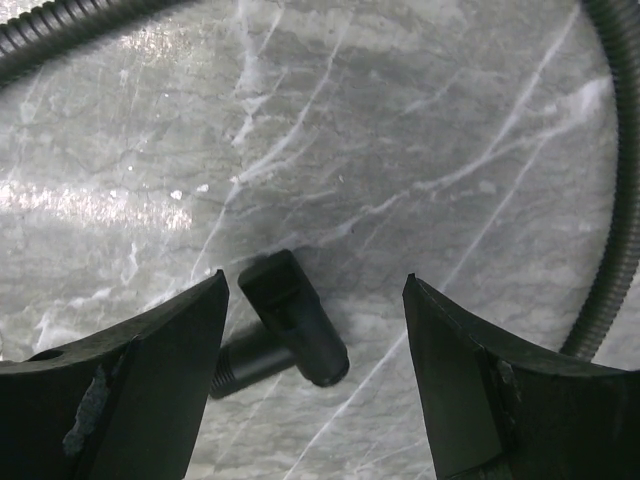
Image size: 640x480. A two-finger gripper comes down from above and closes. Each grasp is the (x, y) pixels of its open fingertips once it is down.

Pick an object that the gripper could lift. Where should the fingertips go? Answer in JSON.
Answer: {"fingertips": [[213, 257], [358, 365]]}

